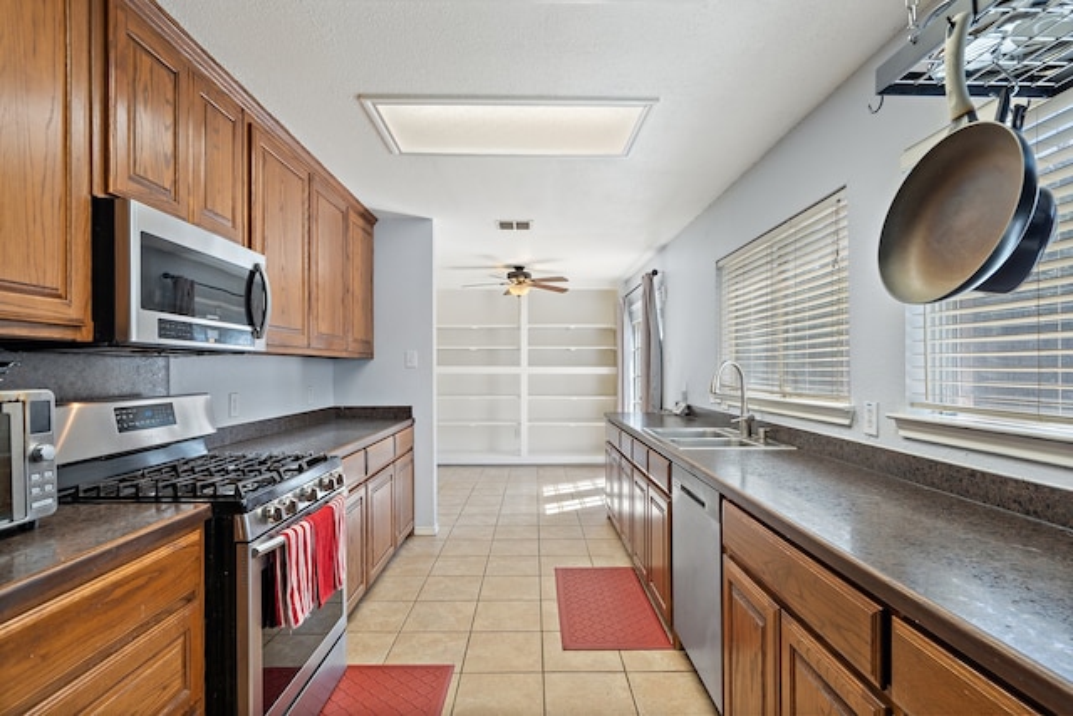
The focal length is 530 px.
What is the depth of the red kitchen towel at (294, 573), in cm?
167.5
